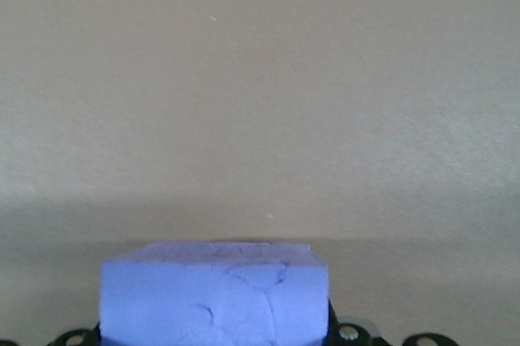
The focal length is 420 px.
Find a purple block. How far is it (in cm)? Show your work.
Position in the image: (222, 320)
Edges: (100, 319), (326, 319)
Apparent span = 326 - 100 = 226 px
Actual span: about 5.9 cm
Distance from the camera = focal length * actual span / apparent span = 420 * 5.9 / 226 = 11.0 cm
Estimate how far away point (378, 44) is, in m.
0.215
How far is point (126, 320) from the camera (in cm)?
10.8
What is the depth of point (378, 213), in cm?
20.6
